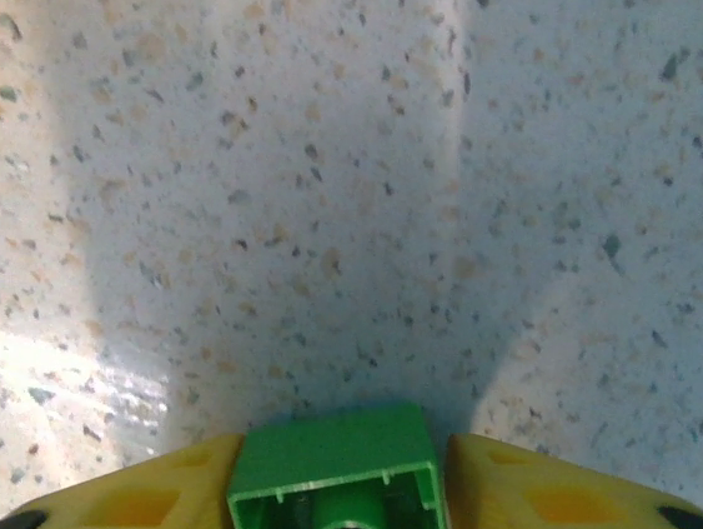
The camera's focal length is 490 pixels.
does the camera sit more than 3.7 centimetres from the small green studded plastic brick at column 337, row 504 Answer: Yes.
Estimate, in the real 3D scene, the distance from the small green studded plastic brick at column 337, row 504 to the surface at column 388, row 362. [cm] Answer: Around 2.6 centimetres.
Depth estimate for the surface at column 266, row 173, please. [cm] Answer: Around 8.6 centimetres.
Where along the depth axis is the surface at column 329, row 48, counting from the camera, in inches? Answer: Around 3.2 inches.
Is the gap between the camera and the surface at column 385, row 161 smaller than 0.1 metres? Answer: Yes.
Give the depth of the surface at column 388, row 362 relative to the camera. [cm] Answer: Around 9.2 centimetres.
